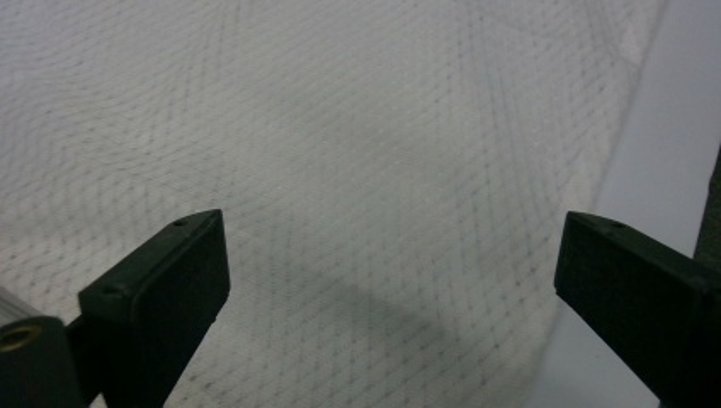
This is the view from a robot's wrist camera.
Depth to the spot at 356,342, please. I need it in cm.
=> Its depth is about 14.0 cm.
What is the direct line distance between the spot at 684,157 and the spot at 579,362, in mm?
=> Looks like 107 mm.
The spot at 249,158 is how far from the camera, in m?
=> Roughly 0.163 m from the viewpoint.
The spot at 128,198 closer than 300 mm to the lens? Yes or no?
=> yes
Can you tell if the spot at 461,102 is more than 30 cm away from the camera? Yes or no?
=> no
